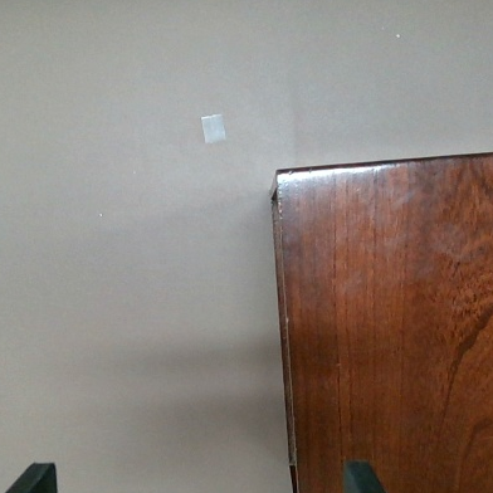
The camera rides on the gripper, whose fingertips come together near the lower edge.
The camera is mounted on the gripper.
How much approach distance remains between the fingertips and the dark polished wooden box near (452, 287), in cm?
20.6 centimeters
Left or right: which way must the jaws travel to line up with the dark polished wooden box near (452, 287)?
right
